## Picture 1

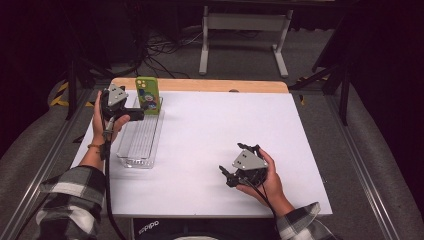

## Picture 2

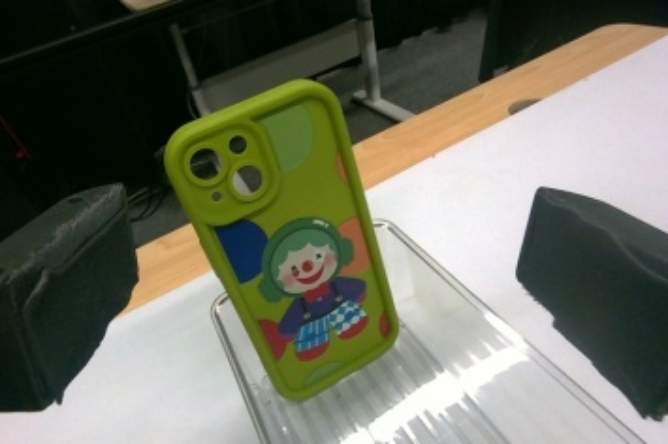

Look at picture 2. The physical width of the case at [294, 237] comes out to 7.4 centimeters.
